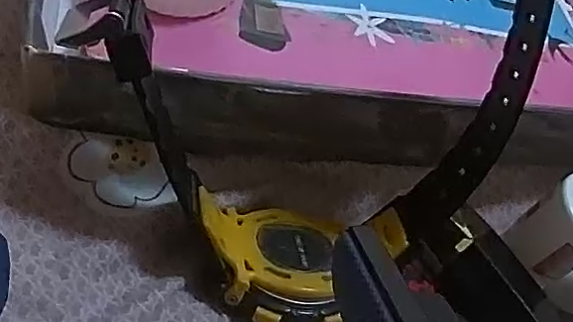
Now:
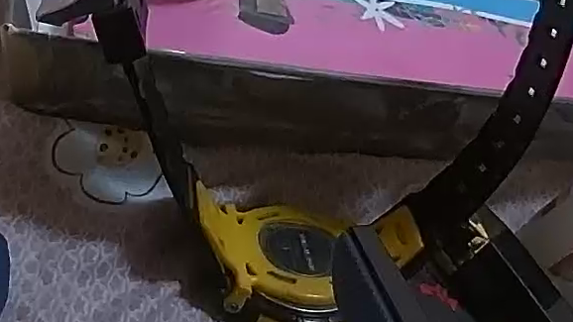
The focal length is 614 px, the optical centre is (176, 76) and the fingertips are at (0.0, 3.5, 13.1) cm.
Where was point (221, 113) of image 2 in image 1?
[224, 126]
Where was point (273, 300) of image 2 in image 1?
[269, 293]
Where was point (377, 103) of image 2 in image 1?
[371, 115]
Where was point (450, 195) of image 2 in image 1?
[433, 199]
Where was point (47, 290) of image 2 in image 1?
[63, 285]
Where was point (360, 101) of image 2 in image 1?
[355, 114]
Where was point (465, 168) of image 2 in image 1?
[447, 173]
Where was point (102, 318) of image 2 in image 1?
[114, 310]
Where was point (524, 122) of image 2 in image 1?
[499, 129]
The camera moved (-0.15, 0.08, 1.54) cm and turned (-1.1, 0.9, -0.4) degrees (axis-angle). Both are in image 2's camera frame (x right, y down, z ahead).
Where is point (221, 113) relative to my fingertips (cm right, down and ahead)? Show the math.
In image 1: (224, 126)
Lens distortion: small
With the camera's turn undone = (224, 126) rotated by (1.1, -0.9, 0.4) degrees = (214, 114)
Disparity in x = 214 - 221 = -7 px, too small to triangulate
Estimated depth ≈ 15.3 cm
Right of the camera = (x - centre x) * depth / focal length = (221 - 176) * 15.3 / 614 = 1.1 cm
Down from the camera = (y - centre y) * depth / focal length = (113 - 76) * 15.3 / 614 = 0.9 cm
Offset = (right, down, depth) - fingertips = (1.1, 0.9, 15.3) - (0.0, 3.5, 13.1) = (1.1, -2.6, 2.2) cm
Between the fingers? no
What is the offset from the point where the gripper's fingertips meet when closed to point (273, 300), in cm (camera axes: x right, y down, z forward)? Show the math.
In image 1: (269, 293)
Lens distortion: noticeable, but triangulation still works here
With the camera's turn undone = (269, 293) rotated by (1.1, -0.9, 0.4) degrees = (257, 280)
Disparity in y = 280 - 300 = -20 px
Pixels from centre = 280 - 76 = 204 px
Depth = (focal length * move down - pixels from centre * move ahead) / disparity = (614 * 0.08 - 204 * 1.54) / (-20) = (49.12 - 314.16) / (-20) = -265.04 / (-20) = 13.3 cm
Right of the camera ≈ 2.2 cm
Down from the camera ≈ 5.1 cm
Offset = (right, down, depth) - fingertips = (2.2, 5.1, 13.3) - (0.0, 3.5, 13.1) = (2.2, 1.6, 0.2) cm
Between the fingers? maybe
